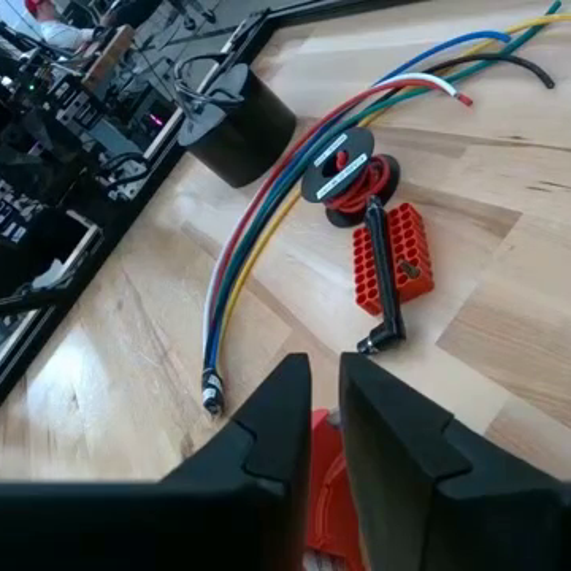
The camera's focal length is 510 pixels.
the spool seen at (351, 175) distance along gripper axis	26 cm
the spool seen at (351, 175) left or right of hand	right
